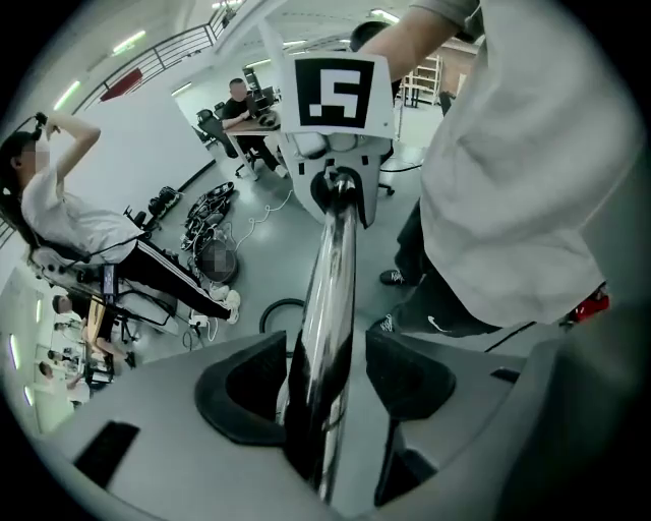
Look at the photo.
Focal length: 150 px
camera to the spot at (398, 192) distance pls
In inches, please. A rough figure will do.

53 inches.

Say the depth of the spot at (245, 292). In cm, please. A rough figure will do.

112 centimetres.

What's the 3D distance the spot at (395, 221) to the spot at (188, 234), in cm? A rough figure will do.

224 centimetres.

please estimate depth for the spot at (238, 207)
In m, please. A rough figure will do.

1.67 metres.

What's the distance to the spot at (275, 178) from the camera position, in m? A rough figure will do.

1.81 metres.

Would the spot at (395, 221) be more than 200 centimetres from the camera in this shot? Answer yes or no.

No.

